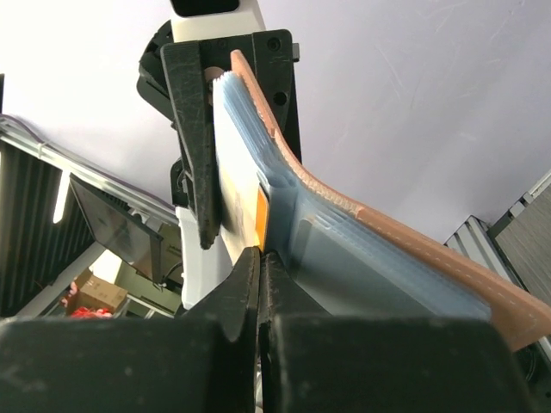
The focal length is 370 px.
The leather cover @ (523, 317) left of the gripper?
No
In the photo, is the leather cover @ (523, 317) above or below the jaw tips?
Below
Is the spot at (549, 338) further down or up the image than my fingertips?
Down
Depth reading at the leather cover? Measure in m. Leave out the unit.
0.081
